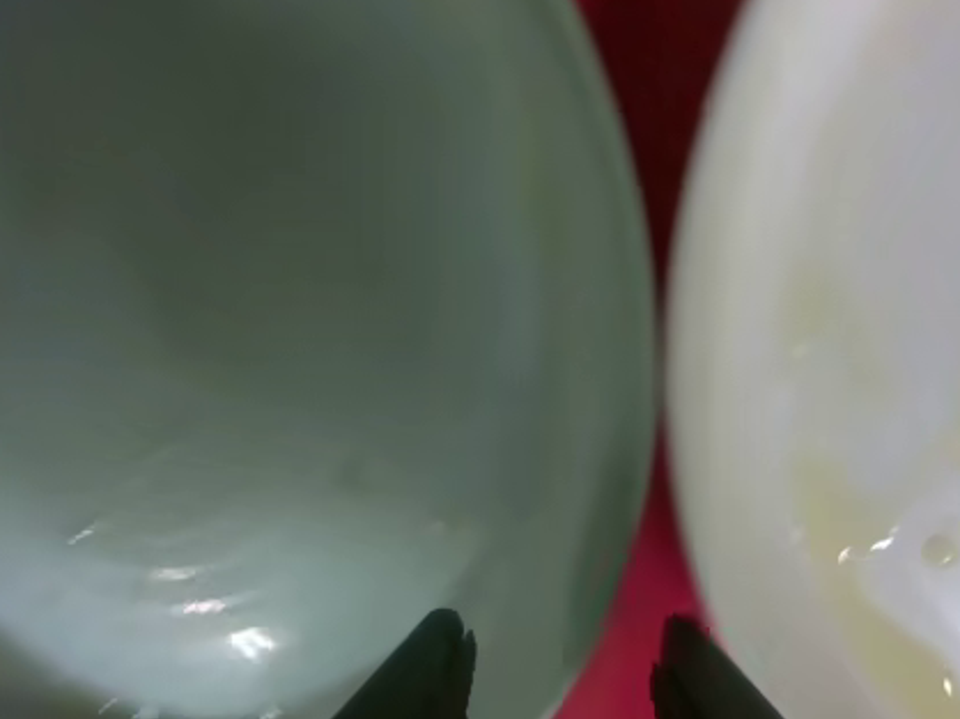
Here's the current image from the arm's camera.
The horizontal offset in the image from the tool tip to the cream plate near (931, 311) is 52 mm to the right.
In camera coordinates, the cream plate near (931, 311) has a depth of 103 mm.
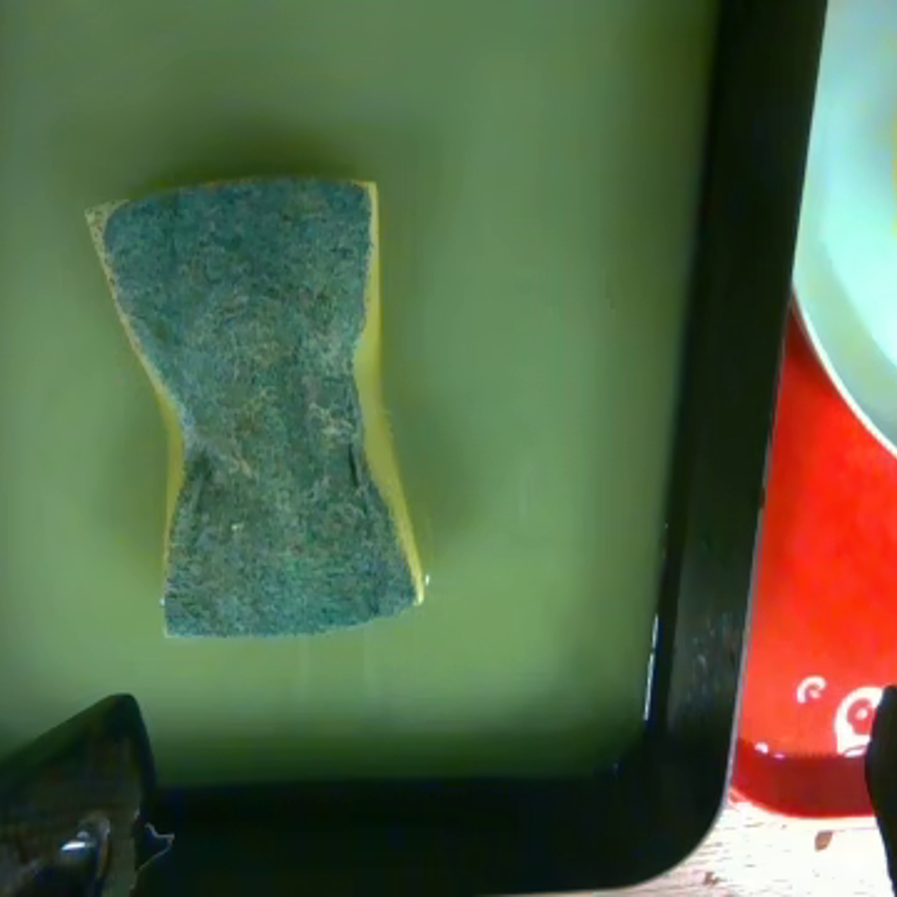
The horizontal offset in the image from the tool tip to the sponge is 48 mm to the left.
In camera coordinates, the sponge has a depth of 161 mm.
